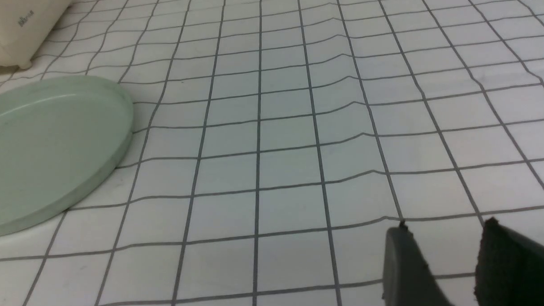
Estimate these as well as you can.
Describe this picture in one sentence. A white surface with a dark grid pattern has a pale green round item at the left, part of a beige object in the upper left corner, and dark gripper fingers at the lower right.
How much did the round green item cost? Can't tell from the photo.
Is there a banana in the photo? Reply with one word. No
How much distance lies between the plate at (48, 146) and the point at (535, 252), point to point? approximately 37.4cm
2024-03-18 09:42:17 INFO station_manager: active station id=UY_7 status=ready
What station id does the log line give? UY_7
